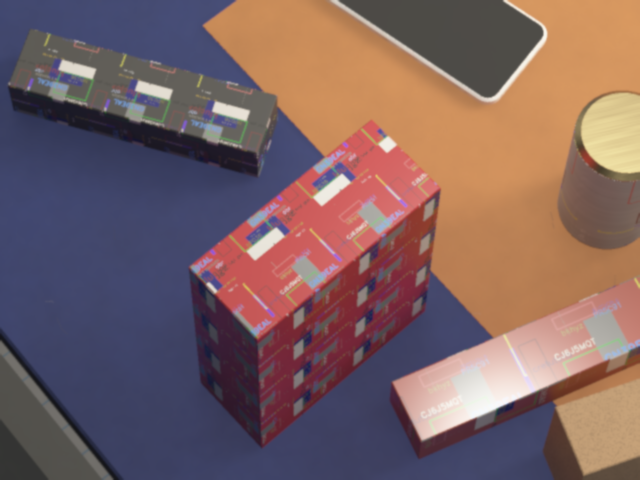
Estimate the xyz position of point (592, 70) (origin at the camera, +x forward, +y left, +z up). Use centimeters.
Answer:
(176.9, -19.5, 12.1)

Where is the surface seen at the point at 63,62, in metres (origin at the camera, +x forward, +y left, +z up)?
(1.723, 0.179, 0.124)

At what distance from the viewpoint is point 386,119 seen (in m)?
1.752

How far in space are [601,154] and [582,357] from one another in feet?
0.454

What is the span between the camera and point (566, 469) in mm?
1598

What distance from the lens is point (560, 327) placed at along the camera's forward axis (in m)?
1.650

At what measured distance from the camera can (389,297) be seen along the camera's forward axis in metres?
1.605

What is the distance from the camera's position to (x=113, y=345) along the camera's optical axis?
1684mm

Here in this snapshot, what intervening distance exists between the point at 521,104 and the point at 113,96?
0.290 metres

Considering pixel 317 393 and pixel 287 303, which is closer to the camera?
pixel 287 303

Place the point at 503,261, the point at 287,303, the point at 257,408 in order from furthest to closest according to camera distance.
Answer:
the point at 503,261
the point at 257,408
the point at 287,303

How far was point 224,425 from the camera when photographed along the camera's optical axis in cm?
166.2

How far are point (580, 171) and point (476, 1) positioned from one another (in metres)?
0.208

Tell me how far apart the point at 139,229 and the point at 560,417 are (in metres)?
0.338

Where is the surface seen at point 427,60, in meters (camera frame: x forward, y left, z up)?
(1.761, -0.077, 0.128)

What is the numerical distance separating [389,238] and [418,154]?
0.243 metres

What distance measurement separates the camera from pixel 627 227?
167.8 centimetres

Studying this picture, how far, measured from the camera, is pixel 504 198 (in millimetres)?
1728

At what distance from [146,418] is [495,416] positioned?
0.770 ft

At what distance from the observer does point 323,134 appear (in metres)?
1.747

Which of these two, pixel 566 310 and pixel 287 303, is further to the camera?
pixel 566 310

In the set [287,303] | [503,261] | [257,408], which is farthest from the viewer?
[503,261]
